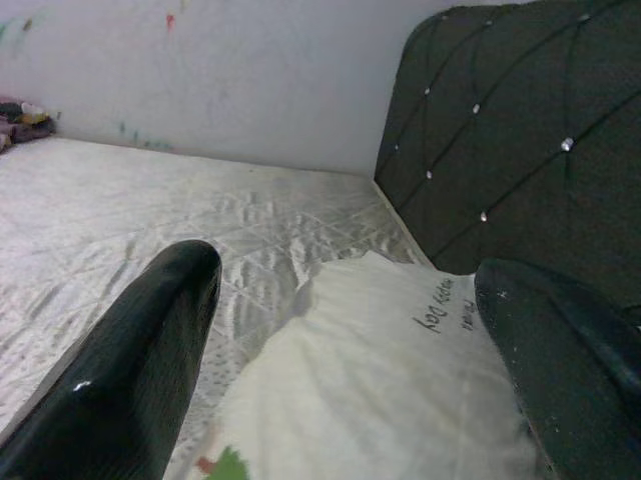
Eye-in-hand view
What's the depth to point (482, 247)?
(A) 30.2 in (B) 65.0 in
(A) 30.2 in
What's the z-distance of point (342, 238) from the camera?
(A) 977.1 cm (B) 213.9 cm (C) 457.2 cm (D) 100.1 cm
(D) 100.1 cm
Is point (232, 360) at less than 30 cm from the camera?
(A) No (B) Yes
(A) No
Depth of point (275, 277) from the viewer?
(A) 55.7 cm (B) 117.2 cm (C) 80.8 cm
(C) 80.8 cm
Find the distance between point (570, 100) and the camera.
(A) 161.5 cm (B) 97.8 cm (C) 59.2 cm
(C) 59.2 cm
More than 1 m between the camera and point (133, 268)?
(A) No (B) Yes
(A) No
